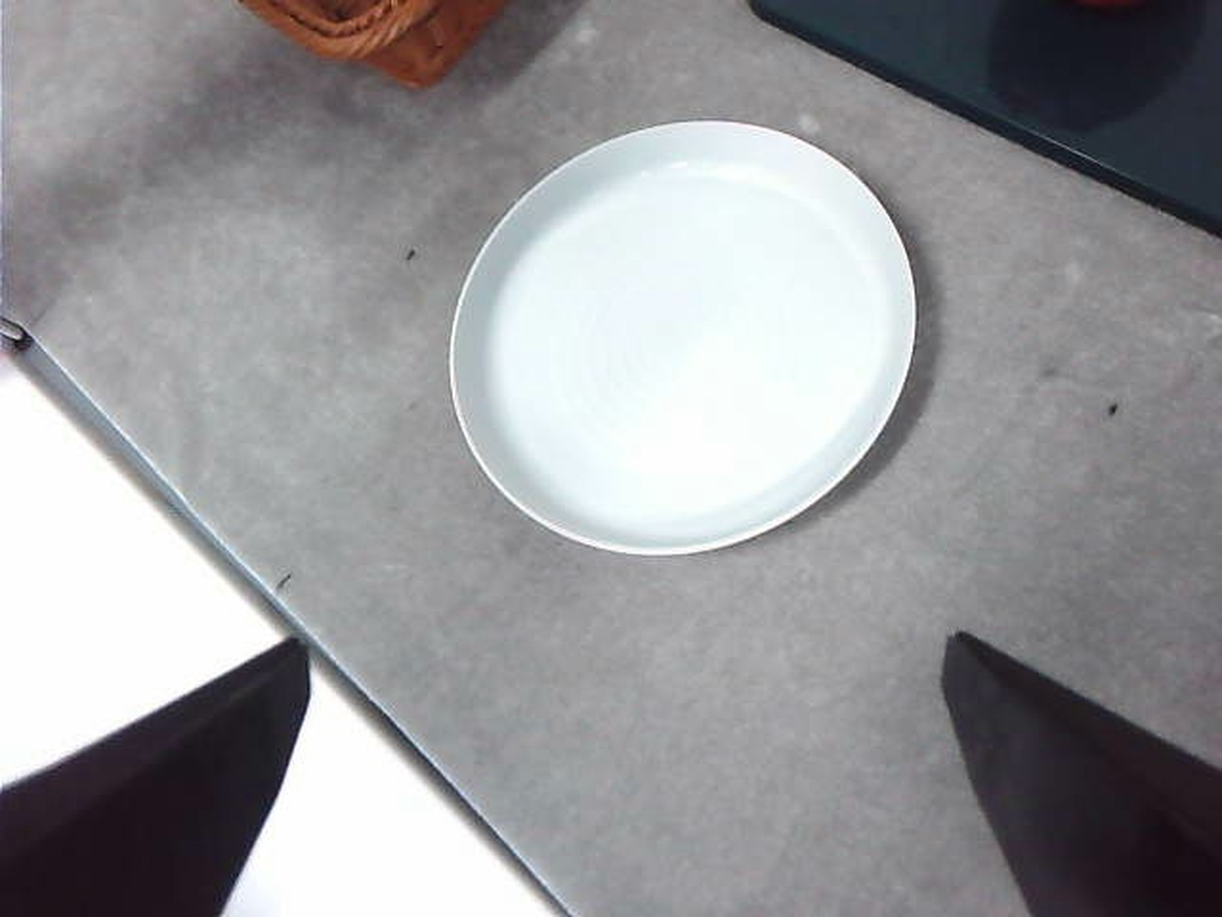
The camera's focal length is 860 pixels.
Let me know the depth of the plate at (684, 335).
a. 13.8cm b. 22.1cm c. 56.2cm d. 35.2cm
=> d
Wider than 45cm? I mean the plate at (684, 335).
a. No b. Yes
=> a
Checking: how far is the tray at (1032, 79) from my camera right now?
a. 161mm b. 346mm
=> b
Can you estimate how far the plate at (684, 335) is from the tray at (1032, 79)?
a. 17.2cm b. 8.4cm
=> a
